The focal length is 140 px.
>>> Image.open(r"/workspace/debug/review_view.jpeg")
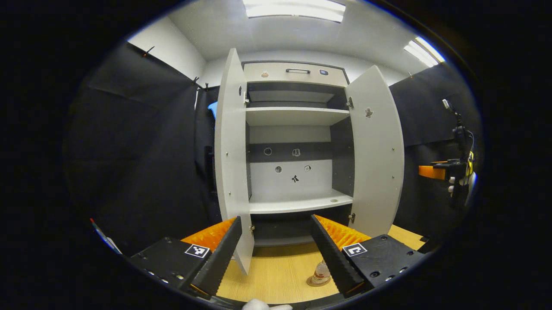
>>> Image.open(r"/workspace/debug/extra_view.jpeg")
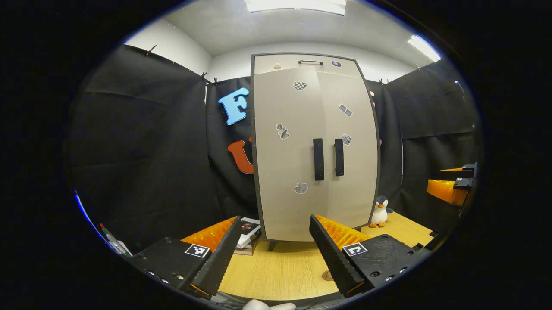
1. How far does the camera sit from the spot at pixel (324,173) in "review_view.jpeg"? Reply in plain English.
Approximately 0.788m.
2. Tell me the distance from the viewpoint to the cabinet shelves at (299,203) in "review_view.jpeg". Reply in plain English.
Close to 0.586m.
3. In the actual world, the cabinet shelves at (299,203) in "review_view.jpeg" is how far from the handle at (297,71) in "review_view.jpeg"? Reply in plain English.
Just about 0.660m.
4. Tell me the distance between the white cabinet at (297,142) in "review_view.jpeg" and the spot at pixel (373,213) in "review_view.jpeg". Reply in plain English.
Approximately 0.560m.
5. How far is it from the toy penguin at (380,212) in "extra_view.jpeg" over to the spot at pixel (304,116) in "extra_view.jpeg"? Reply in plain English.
Straight line: 0.715m.
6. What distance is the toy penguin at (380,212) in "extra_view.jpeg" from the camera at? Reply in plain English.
That's 0.570m.
